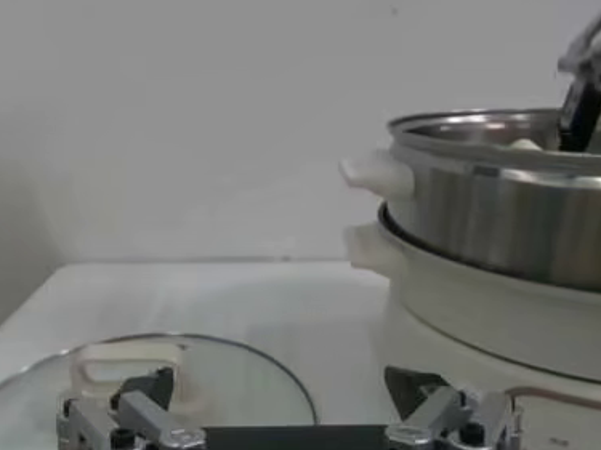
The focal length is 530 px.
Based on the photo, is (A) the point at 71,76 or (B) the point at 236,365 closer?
(B) the point at 236,365

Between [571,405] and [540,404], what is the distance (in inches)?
0.62

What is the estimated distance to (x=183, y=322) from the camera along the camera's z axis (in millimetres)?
568

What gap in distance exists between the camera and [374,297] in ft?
2.107

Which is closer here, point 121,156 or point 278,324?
point 278,324

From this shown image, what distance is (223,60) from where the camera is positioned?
26.42 inches

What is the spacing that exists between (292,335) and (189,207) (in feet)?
0.875

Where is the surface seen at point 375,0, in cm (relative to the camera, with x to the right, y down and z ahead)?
(8.9, -27.0, 66.0)

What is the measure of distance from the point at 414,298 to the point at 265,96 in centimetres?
39.9

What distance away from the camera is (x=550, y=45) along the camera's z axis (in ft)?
2.253

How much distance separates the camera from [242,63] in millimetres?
673

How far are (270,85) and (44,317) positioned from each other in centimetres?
39.6

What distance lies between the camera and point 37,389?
0.439 m

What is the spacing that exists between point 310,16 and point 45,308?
0.476 meters

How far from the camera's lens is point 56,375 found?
18.15 inches

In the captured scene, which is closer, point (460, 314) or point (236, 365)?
point (460, 314)

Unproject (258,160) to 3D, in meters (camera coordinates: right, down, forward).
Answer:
(-0.058, -0.085, 0.711)

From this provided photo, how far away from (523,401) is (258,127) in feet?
1.578

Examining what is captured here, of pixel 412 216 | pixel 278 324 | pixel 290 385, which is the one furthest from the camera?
pixel 278 324

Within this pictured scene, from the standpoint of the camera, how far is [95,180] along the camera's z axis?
706 mm

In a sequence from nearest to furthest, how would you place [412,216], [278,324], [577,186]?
[577,186] → [412,216] → [278,324]

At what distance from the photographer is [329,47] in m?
0.674

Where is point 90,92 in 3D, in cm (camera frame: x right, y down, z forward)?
(-27.4, -17.3, 67.3)
